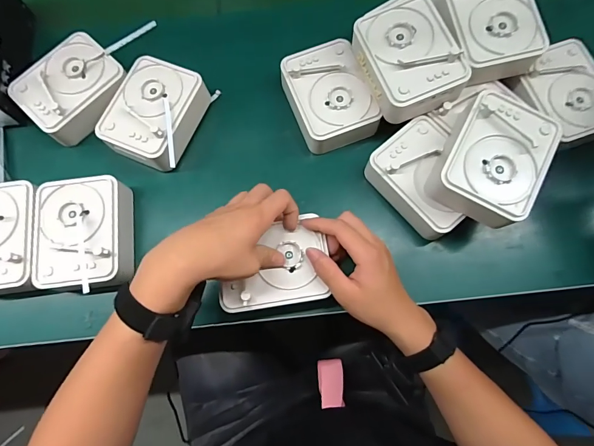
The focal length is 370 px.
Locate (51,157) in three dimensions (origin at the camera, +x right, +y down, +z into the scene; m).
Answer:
(-0.332, -0.089, 0.497)

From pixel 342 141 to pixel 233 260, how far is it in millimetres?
234

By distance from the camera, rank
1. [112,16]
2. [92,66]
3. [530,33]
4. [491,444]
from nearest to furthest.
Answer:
[491,444], [530,33], [92,66], [112,16]

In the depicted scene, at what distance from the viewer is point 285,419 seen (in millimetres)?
502

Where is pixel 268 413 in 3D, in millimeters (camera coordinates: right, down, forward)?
(-42, 277, 532)

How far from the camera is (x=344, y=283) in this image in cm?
38.1

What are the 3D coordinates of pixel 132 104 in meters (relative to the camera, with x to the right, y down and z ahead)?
(-0.202, -0.146, 0.450)

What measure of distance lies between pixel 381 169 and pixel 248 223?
0.579 feet

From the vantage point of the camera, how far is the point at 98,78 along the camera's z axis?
47.2 centimetres

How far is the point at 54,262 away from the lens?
40.9cm

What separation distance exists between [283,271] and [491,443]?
0.270m

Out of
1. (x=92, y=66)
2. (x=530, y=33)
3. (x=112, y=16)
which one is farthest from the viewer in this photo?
(x=112, y=16)

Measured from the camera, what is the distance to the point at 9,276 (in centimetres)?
40.9

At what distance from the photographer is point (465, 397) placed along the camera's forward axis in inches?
15.02

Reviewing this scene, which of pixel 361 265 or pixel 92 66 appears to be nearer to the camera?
pixel 361 265

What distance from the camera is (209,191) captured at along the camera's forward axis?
483 mm

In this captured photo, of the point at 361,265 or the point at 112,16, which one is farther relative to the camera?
the point at 112,16

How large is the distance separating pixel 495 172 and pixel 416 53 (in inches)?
6.30

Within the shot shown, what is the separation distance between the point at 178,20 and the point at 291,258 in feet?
1.643

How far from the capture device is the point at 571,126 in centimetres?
43.8

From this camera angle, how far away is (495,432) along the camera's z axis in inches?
14.47

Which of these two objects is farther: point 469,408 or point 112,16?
point 112,16

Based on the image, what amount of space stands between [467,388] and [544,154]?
0.841ft
